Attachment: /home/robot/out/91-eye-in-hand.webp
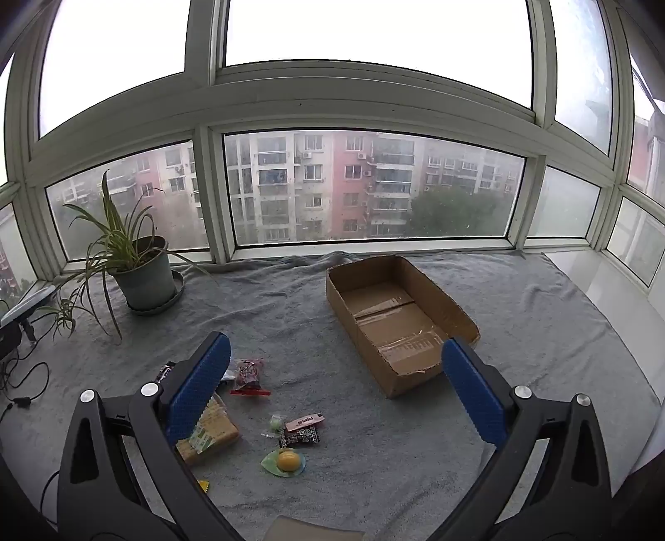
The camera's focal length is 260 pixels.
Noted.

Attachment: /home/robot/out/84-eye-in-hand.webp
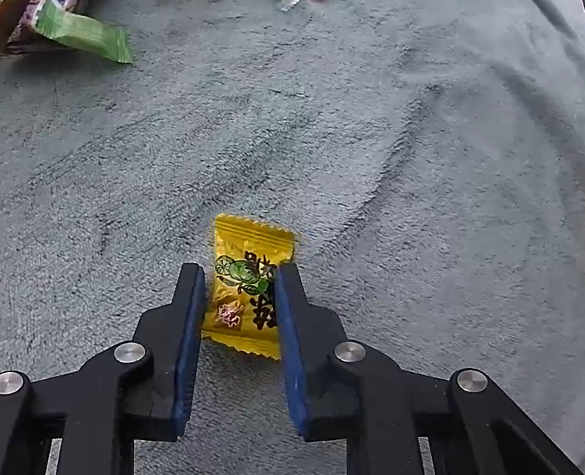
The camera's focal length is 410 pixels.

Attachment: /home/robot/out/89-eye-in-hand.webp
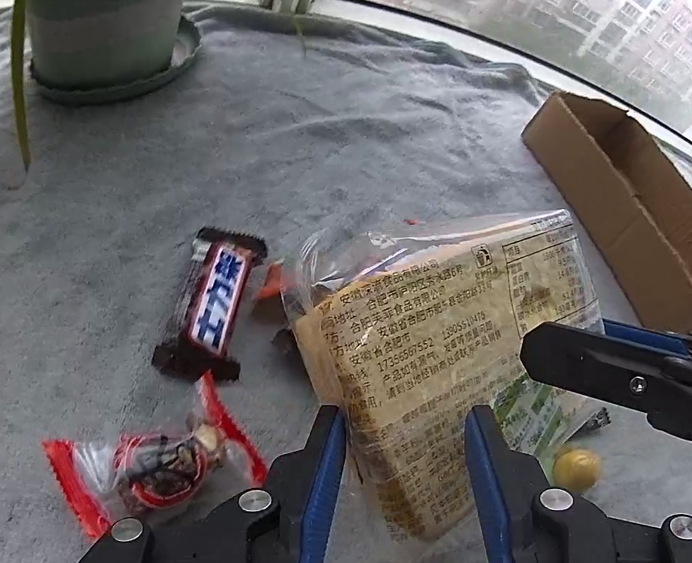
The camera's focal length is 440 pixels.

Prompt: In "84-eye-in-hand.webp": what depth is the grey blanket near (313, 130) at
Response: 165 millimetres.

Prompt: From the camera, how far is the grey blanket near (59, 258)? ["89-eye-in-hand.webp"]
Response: Maybe 194 millimetres.

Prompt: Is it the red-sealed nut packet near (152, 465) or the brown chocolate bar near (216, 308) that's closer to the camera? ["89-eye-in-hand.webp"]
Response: I'd say the red-sealed nut packet.

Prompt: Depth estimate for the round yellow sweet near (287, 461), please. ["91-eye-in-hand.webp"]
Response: Its depth is about 227 millimetres.

